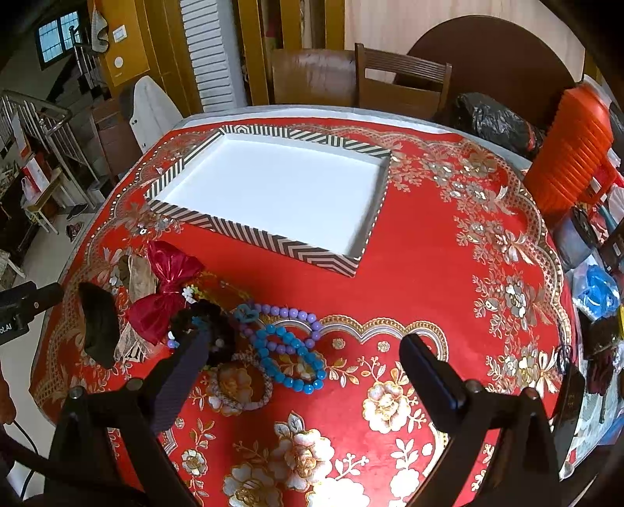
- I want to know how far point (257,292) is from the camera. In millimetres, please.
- 244 mm.
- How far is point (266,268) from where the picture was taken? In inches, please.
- 10.2 in.
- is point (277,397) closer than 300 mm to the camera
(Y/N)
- Y.
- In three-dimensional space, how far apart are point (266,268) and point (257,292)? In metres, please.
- 0.030 m.
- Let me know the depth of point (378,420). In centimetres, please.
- 17.1 cm.
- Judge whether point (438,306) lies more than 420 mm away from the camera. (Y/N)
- N.
